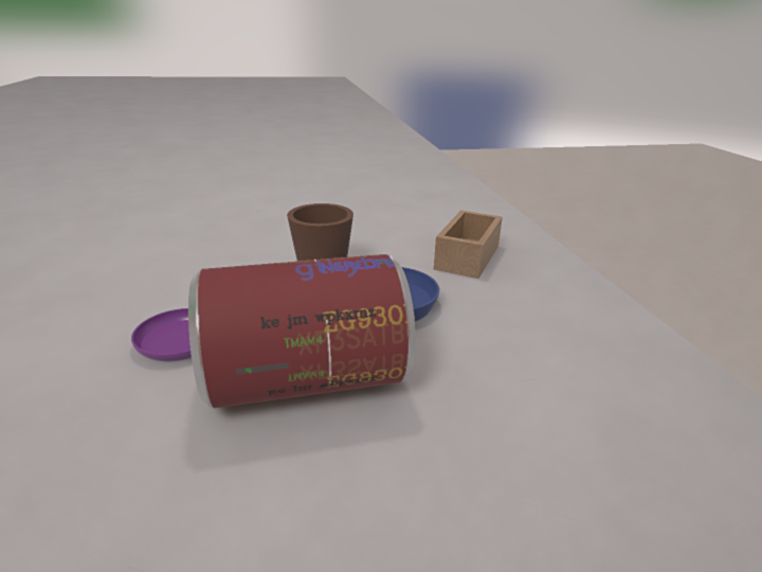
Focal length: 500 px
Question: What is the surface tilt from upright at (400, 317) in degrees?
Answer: 32°

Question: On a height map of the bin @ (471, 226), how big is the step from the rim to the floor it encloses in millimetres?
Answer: 25 mm

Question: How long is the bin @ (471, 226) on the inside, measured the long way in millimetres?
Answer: 65 mm

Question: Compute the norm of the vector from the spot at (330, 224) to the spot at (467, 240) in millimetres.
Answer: 115 mm

